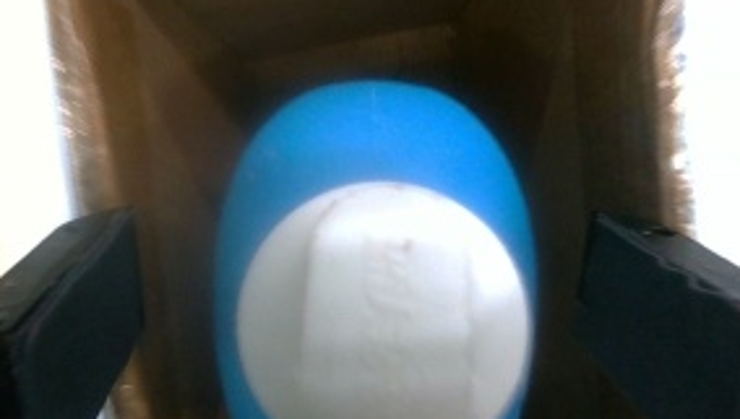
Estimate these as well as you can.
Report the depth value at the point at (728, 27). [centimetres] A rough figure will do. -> around 26 centimetres
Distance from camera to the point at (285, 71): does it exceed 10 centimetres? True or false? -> true
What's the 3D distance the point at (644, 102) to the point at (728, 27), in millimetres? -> around 203 millimetres
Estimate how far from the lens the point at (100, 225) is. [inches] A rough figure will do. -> around 3 inches
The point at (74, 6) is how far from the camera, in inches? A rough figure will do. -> around 4 inches
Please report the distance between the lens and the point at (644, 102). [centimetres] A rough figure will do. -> around 10 centimetres
